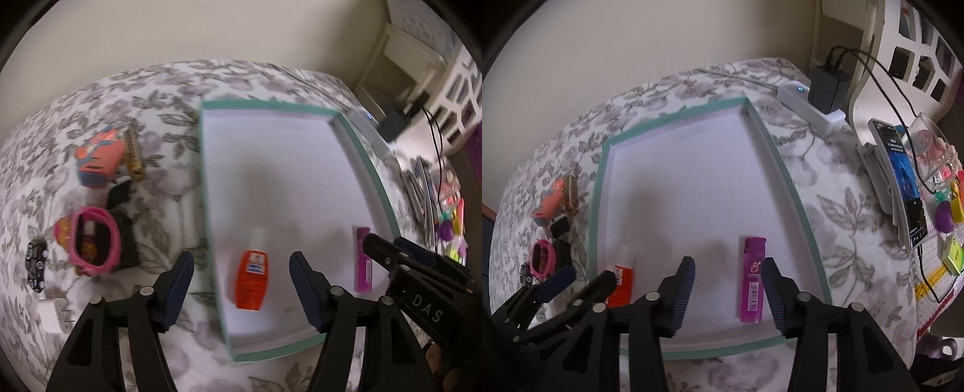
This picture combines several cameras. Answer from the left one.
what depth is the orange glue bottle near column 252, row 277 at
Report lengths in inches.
Maybe 5.7 inches.
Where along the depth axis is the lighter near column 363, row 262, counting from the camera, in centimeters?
Looks like 17.2 centimeters.
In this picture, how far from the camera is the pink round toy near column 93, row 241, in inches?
Looks like 5.1 inches.
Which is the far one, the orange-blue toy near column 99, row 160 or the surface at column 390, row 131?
It's the surface at column 390, row 131.
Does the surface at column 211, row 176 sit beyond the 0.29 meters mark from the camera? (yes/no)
No
